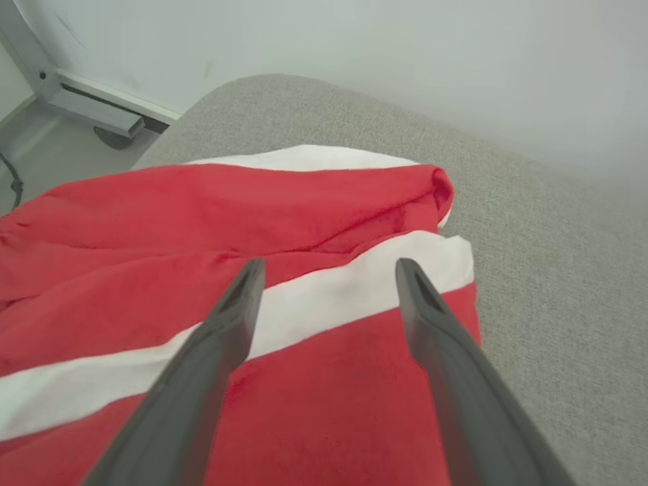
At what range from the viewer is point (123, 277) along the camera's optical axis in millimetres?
128

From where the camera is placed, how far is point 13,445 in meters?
0.101

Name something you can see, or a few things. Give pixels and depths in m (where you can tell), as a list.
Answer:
- dark cable [17,180]
- white-striped red garment [98,271]
- grey metal post [16,46]: 0.447 m

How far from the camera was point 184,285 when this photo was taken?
5.18 inches

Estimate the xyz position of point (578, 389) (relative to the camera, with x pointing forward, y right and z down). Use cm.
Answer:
(14.1, 11.0, 6.4)

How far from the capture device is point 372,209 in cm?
15.5

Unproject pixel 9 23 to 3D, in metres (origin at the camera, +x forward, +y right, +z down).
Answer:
(0.425, -0.440, -0.306)

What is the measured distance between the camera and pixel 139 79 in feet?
1.714

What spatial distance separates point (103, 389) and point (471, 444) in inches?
4.57

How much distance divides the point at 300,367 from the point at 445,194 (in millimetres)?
114

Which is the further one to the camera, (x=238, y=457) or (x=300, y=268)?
(x=300, y=268)

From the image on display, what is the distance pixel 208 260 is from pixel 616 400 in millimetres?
187

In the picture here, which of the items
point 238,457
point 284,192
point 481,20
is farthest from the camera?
point 481,20

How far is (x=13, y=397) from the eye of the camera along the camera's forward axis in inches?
4.12

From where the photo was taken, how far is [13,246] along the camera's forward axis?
14.8cm

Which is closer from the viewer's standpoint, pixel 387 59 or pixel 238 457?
pixel 238 457

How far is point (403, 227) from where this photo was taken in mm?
159

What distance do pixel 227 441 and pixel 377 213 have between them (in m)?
0.109
